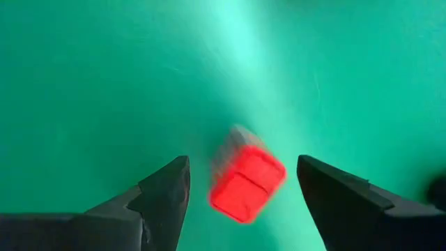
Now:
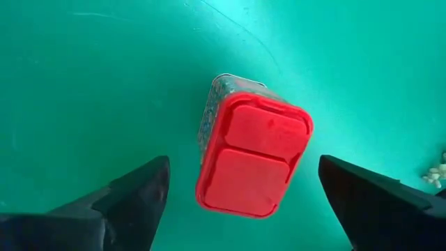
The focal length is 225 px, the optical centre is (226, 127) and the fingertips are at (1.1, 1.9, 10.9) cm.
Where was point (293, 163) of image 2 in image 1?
[270, 193]
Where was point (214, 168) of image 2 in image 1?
[227, 184]
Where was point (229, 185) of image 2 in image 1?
[231, 197]
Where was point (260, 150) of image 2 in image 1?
[254, 180]
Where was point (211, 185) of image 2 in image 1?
[222, 194]
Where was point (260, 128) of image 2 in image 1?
[257, 168]
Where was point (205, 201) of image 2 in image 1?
[215, 203]
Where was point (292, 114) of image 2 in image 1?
[275, 166]
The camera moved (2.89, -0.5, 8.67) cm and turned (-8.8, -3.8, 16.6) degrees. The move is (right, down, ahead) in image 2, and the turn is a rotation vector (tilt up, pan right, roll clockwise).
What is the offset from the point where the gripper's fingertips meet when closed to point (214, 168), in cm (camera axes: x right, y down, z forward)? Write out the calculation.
Match in image 1: (227, 184)
Lens distortion: small
Without the rotation = (227, 184) rotated by (8.8, 3.8, -16.6) degrees = (253, 144)
Parallax in x = 253 - 214 = 39 px
Pixels from centre = 253 - 226 = 27 px
Depth = (focal length × move right - pixels from centre × move ahead) / parallax = (225 × 2.89 - 27 × 8.67) / 39 = (650.25 - 234.09) / 39 = 416.16 / 39 = 10.7 cm
Right of the camera = (x - centre x) × depth / focal length = (214 - 226) × 10.7 / 225 = -0.6 cm
Down from the camera = (y - centre y) × depth / focal length = (168 - 127) × 10.7 / 225 = 1.9 cm
From the fingertips = (right, down, depth) - fingertips = (-0.6, 1.9, 10.7) - (1.1, 1.9, 10.9) = (-1.7, 0.0, -0.2) cm
Is that point where the fingertips would close? yes
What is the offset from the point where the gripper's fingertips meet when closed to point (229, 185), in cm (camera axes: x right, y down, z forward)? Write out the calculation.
Match in image 1: (231, 197)
Lens distortion: small
Without the rotation = (231, 197) rotated by (8.8, 3.8, -16.6) degrees = (260, 155)
Parallax in x = 260 - 229 = 31 px
Pixels from centre = 260 - 226 = 34 px
Depth = (focal length × move right - pixels from centre × move ahead) / parallax = (225 × 2.89 - 34 × 8.67) / 31 = (650.25 - 294.78) / 31 = 355.47 / 31 = 11.5 cm
Right of the camera = (x - centre x) × depth / focal length = (229 - 226) × 11.5 / 225 = 0.2 cm
Down from the camera = (y - centre y) × depth / focal length = (185 - 127) × 11.5 / 225 = 3.0 cm
From the fingertips = (right, down, depth) - fingertips = (0.2, 3.0, 11.5) - (1.1, 1.9, 10.9) = (-0.9, 1.1, 0.6) cm
Is that point where the fingertips would close? maybe
